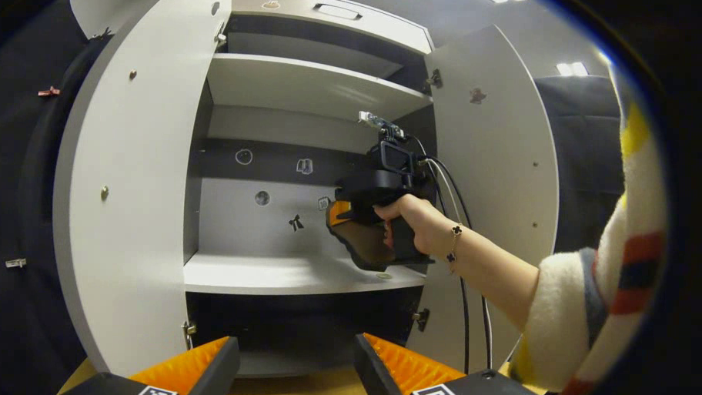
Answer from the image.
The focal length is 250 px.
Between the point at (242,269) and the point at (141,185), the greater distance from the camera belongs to the point at (242,269).
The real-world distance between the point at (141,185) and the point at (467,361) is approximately 53.4 centimetres.
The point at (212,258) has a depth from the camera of 45.8 centimetres.
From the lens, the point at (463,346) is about 32.9 centimetres away.
